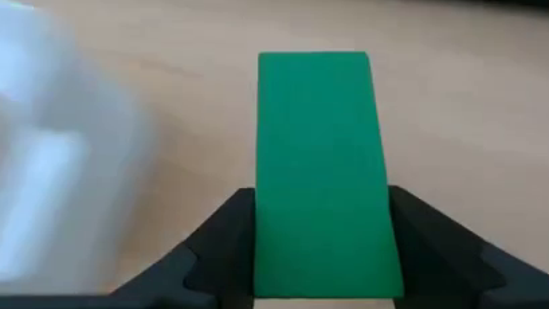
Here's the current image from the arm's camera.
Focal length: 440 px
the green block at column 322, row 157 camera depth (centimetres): 10
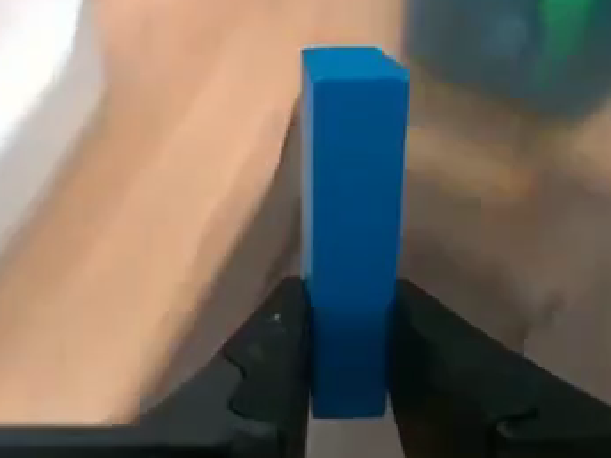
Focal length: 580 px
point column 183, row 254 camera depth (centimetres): 28
